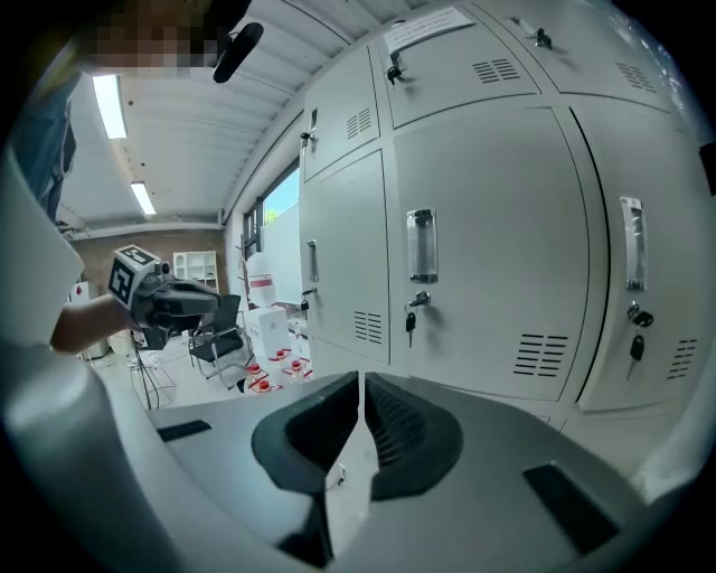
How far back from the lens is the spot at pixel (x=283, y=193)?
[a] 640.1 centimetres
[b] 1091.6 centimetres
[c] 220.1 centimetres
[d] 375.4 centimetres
[c]
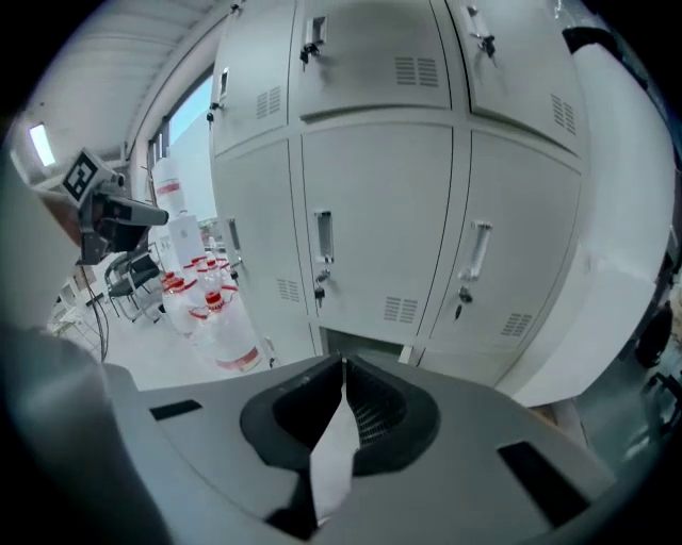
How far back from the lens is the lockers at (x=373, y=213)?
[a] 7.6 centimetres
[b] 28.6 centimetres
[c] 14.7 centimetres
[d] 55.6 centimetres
[b]
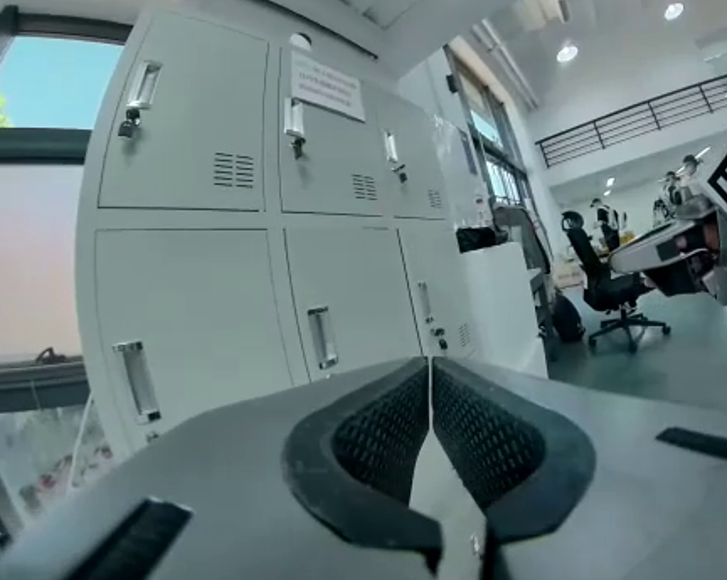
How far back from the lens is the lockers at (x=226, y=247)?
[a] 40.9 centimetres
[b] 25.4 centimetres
[a]
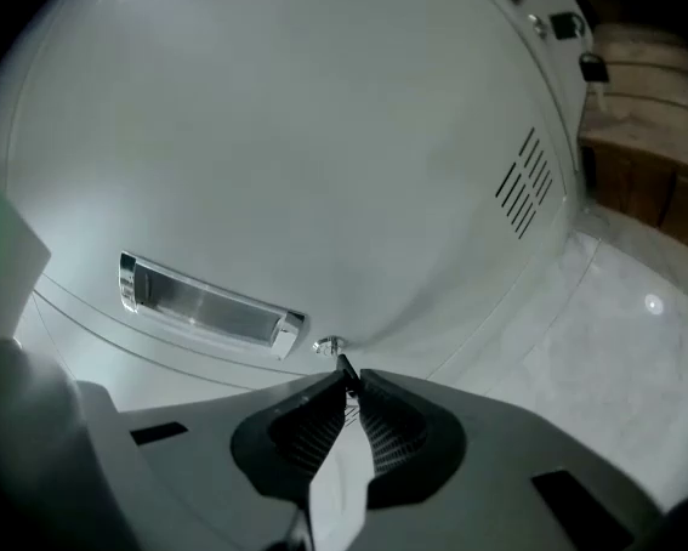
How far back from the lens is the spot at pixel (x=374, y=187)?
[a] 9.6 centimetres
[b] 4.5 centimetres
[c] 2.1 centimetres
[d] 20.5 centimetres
[a]
